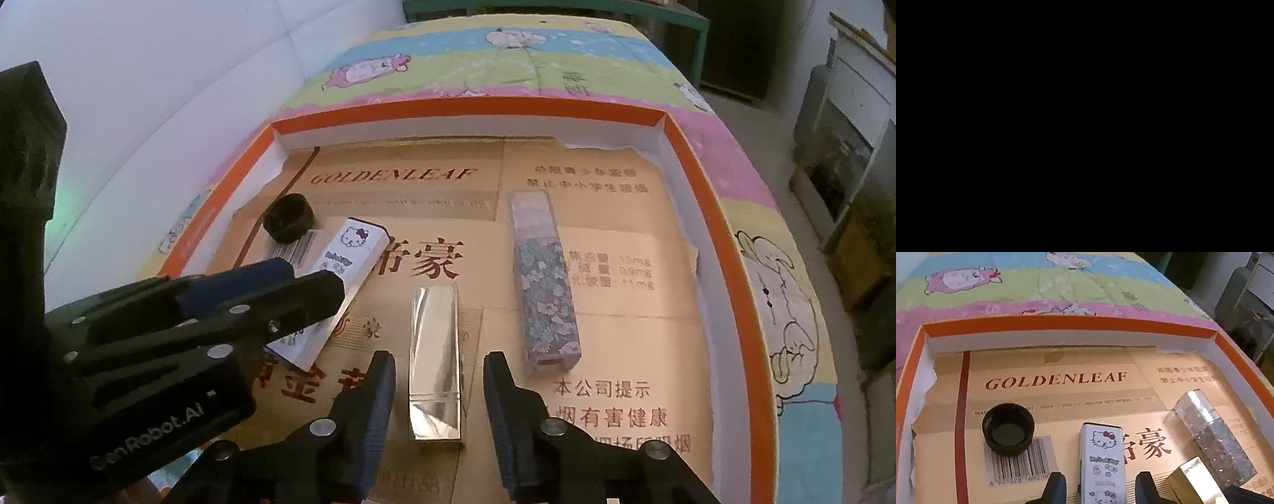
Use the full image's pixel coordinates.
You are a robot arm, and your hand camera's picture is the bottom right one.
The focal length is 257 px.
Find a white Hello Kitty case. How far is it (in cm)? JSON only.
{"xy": [1104, 497], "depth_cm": 12.7}
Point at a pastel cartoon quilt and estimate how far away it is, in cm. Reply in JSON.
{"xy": [1022, 289], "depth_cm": 29.0}
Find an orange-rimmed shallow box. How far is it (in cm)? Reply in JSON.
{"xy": [897, 455], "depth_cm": 10.3}
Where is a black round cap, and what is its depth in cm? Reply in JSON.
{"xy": [1008, 429], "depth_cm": 14.2}
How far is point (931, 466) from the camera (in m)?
0.12
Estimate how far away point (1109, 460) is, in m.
0.14
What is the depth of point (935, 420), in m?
0.14
